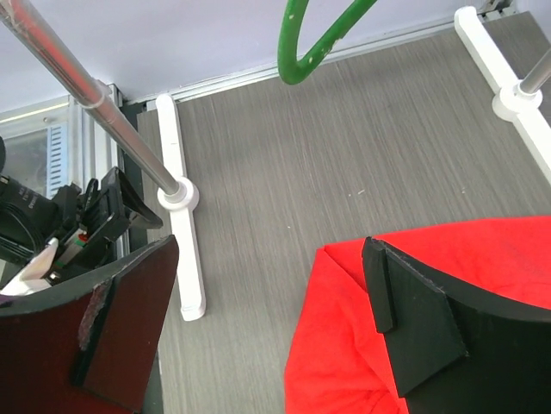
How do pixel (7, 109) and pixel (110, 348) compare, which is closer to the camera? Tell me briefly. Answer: Between pixel (7, 109) and pixel (110, 348), the one that comes first in depth is pixel (110, 348).
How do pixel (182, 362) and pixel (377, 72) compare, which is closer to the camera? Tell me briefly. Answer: Between pixel (182, 362) and pixel (377, 72), the one that comes first in depth is pixel (182, 362).
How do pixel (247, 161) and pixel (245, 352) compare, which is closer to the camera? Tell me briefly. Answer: Between pixel (247, 161) and pixel (245, 352), the one that comes first in depth is pixel (245, 352).
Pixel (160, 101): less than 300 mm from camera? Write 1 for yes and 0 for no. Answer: 0
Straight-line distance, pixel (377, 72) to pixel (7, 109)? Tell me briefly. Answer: The distance from pixel (377, 72) to pixel (7, 109) is 674 mm.
